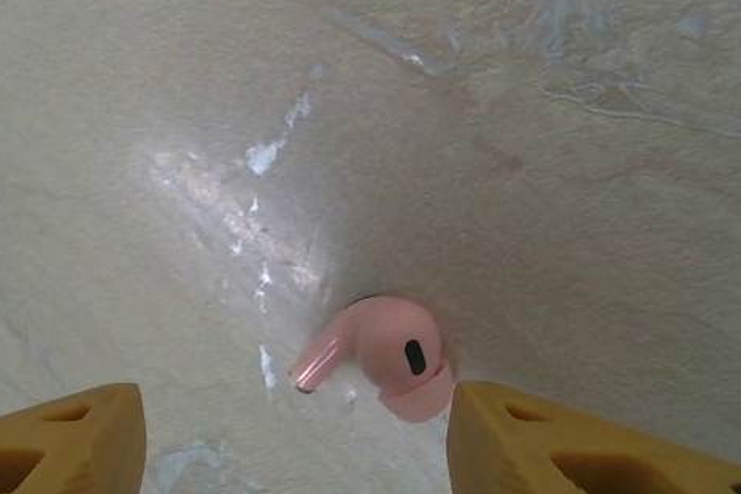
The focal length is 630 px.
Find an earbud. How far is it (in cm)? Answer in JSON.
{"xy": [384, 358], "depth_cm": 10.5}
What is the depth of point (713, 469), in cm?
6.6
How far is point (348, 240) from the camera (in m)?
0.12
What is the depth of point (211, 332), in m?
0.14
